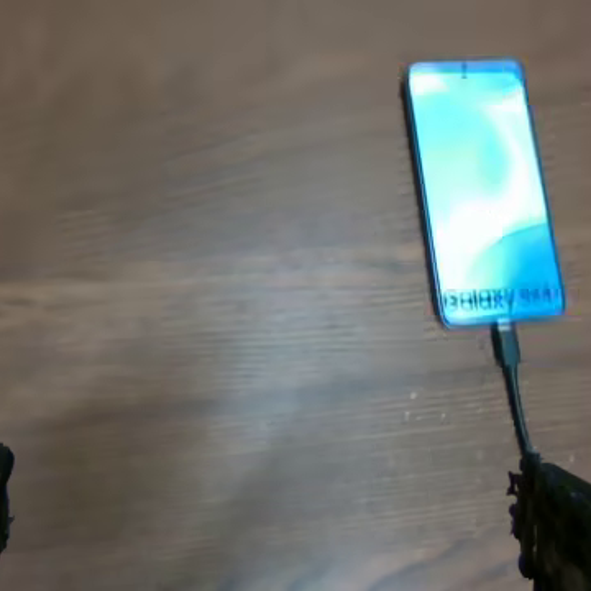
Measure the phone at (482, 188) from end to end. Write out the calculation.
True span ≈ 15.6 cm
Edge pixels: (462, 60), (503, 320)
Apparent span = √((503 − 462)² + (320 − 60)²) = 263 px
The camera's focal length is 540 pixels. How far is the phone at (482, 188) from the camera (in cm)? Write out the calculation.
Depth = focal length × true span ÷ apparent span = 540 × 15.6 ÷ 263 = 32.0 cm
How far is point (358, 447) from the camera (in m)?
0.28
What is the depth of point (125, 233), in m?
0.29
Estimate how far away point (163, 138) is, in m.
0.30
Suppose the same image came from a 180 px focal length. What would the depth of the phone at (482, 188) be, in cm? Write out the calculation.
Depth = focal length × true span ÷ apparent span = 180 × 15.6 ÷ 263 = 10.7 cm
